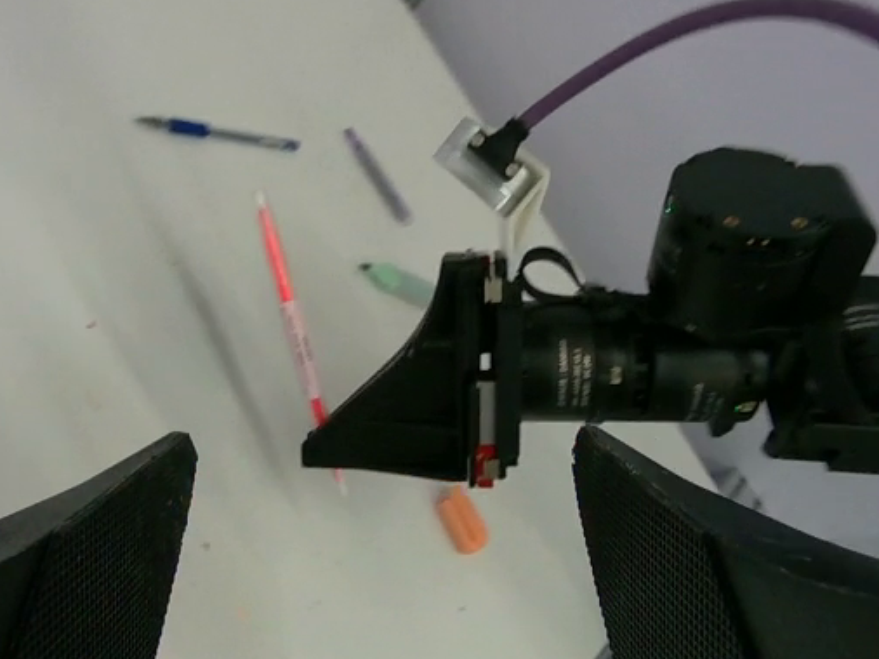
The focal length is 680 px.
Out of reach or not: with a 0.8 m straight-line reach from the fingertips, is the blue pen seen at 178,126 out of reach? no
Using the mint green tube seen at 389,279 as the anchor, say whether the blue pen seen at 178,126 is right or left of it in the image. left
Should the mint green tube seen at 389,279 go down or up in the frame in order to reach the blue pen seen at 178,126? up
